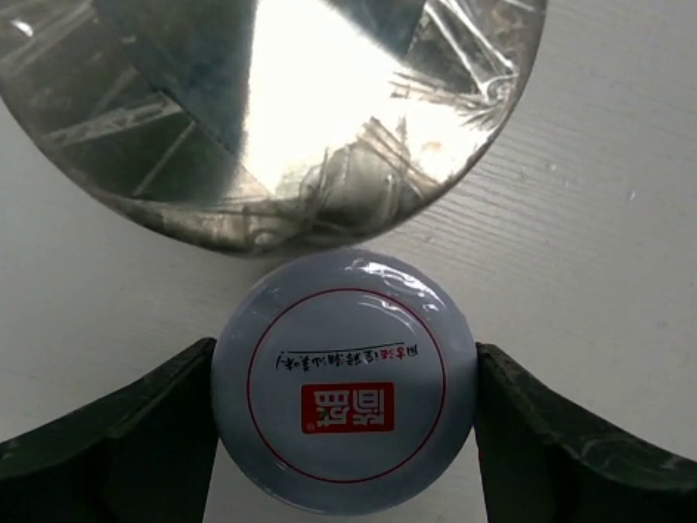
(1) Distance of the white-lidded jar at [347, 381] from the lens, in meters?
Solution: 0.126 m
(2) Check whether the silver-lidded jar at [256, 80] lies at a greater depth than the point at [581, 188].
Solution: No
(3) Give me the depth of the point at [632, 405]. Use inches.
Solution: 9.1 in
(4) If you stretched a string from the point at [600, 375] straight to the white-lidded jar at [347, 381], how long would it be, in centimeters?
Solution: 14.8 cm
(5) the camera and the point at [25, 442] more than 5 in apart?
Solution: No
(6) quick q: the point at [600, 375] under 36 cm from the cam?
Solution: Yes
